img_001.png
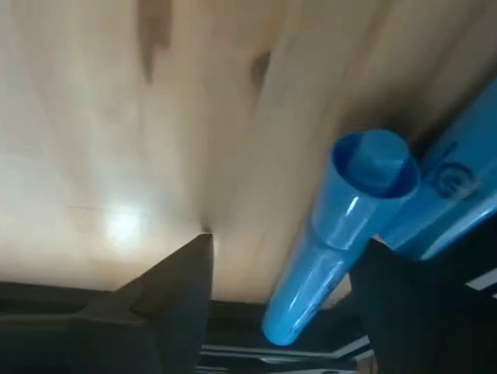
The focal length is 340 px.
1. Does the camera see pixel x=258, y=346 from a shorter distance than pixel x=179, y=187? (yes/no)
no
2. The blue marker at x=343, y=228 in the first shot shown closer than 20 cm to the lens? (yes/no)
yes
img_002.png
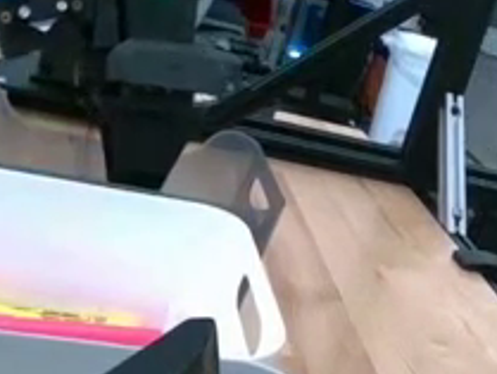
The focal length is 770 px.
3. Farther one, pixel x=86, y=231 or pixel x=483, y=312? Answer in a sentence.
That would be pixel x=483, y=312.
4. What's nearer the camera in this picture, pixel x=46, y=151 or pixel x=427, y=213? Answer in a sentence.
Pixel x=46, y=151 is closest.
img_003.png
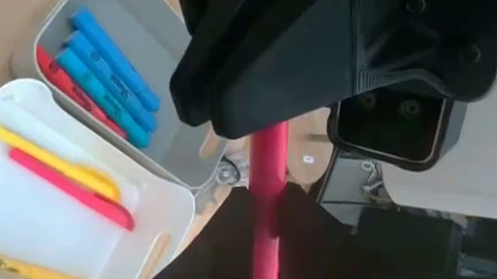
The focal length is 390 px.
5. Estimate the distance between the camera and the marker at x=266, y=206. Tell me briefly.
9.9 cm from the camera.
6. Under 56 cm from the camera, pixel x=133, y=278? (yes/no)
yes
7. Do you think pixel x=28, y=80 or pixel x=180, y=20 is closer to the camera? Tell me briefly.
Pixel x=28, y=80, I think.
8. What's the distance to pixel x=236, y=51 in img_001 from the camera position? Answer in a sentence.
It's about 6.0 cm away.
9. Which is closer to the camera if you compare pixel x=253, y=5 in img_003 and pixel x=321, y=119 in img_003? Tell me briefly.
Closer: pixel x=253, y=5 in img_003
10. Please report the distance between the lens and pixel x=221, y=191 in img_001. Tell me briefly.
Somewhere near 9.4 cm.
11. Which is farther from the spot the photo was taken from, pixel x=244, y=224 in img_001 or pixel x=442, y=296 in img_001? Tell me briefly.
Pixel x=244, y=224 in img_001, I'd say.
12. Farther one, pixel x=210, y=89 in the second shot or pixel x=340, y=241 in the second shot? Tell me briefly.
pixel x=340, y=241 in the second shot
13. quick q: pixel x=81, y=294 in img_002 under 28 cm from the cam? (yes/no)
no
